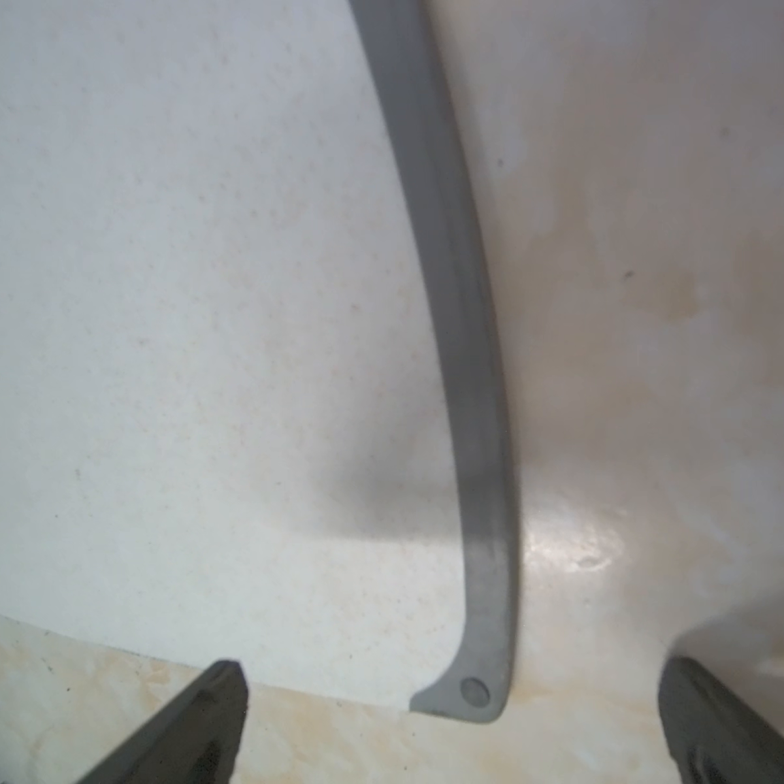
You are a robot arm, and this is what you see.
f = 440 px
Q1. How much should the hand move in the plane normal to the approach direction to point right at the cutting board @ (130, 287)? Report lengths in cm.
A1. Left by 8.9 cm, then up by 6.1 cm.

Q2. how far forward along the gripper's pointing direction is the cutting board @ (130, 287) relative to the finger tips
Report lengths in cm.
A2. About 5.7 cm.

